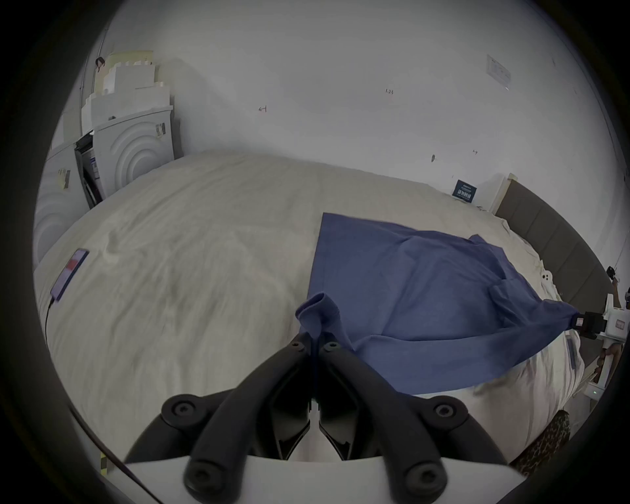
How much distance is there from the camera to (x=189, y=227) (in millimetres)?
339

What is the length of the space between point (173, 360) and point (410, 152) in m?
1.200

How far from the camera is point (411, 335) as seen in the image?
0.715 ft

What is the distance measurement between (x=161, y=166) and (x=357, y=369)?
1.121m

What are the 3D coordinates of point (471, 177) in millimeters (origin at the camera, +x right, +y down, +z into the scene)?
(982, -474, 842)

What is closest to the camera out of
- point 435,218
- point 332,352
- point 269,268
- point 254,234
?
point 332,352

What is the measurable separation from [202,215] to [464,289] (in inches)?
23.21

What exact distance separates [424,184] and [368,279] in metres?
0.935

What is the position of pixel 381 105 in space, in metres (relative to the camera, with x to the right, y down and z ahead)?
(0.337, -0.751, 0.716)

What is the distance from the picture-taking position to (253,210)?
0.414 m

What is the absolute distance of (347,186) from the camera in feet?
2.085

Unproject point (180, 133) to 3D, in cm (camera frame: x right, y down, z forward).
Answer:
(-93.0, -81.8, 87.9)

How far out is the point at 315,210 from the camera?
17.82 inches

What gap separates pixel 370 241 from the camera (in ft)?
1.209

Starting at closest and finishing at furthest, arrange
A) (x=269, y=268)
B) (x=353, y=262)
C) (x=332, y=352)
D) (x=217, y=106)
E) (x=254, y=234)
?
(x=332, y=352) → (x=269, y=268) → (x=353, y=262) → (x=254, y=234) → (x=217, y=106)

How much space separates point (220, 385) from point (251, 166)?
2.463ft

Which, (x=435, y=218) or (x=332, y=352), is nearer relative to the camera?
(x=332, y=352)

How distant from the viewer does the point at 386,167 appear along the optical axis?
926mm

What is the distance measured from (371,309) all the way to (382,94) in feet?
3.326

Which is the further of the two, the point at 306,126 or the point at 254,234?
the point at 306,126

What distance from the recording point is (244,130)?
2.883 ft

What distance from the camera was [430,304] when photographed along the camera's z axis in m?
0.258
